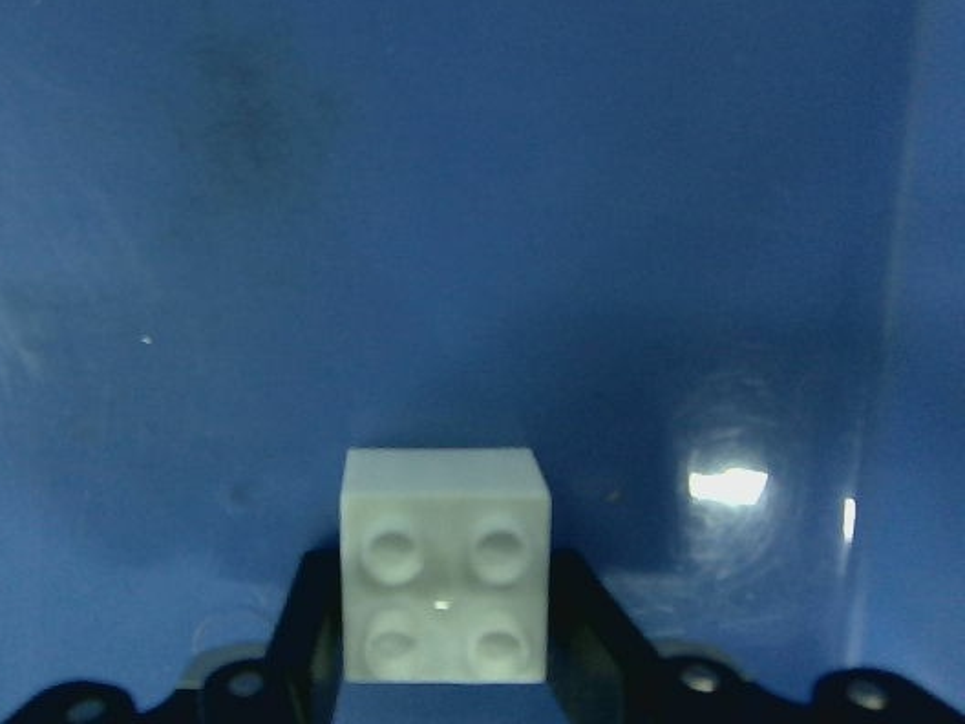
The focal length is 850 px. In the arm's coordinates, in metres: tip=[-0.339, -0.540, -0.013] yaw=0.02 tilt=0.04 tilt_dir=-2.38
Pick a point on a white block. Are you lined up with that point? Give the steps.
White block: at (443, 562)
Going straight down, the gripper lands at: (450, 592)
Offset right in the image ≈ -0.003 m
Offset up in the image ≈ 0.019 m
Image right, in the arm's axes = (cos(yaw), sin(yaw)) = (cos(0.02), sin(0.02)) = (1.000, 0.020)
Image up, in the arm's axes = (-sin(yaw), cos(yaw)) = (-0.020, 1.000)
Move = offset right × image right + offset up × image up = -0.003 × (1.000, 0.020) + 0.019 × (-0.020, 1.000) = (-0.003, 0.019) m
New position = tip + move = (-0.339, -0.540) + (-0.003, 0.019) = (-0.342, -0.521) m
Distance to move = √((-0.003)² + 0.019²) = 0.019 m
Lined up (within 0.02 m)? 0.019 < 0.02, so yes
